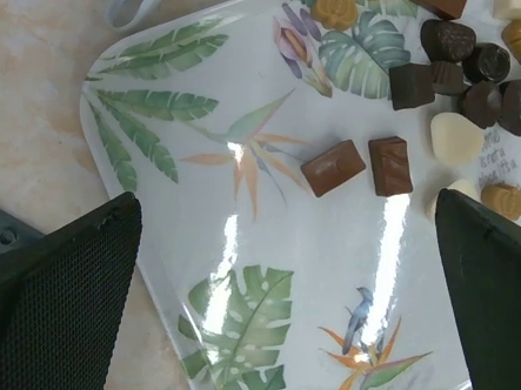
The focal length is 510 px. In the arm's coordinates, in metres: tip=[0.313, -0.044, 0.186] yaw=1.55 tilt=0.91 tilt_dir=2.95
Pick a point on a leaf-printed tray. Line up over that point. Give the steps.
Leaf-printed tray: pixel (295, 278)
Where the gripper would land: (231, 176)
Offset right in the picture ≈ 0.041 m
Offset up in the picture ≈ -0.065 m
Picture right, in the arm's axes = (cos(yaw), sin(yaw)) = (cos(1.55), sin(1.55)) = (0.021, 1.000)
Picture up, in the arm's axes = (-sin(yaw), cos(yaw)) = (-1.000, 0.021)
Move = offset right · picture right + offset up · picture up = 0.041 · (0.021, 1.000) + (-0.065) · (-1.000, 0.021) = (0.066, 0.040) m
Target = tip + move = (0.313, -0.044) + (0.066, 0.040) = (0.379, -0.004) m
Length of the move = √(0.066² + 0.040²) = 0.077 m
Lined up before the move (within 0.02 m)? 0.077 ≥ 0.02, so no
